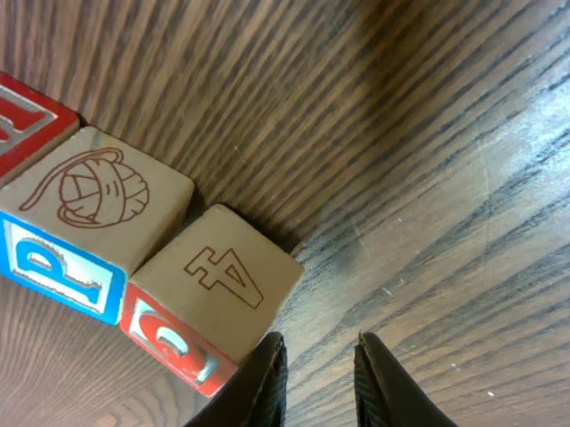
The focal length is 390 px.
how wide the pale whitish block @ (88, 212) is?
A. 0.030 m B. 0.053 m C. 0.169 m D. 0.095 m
A
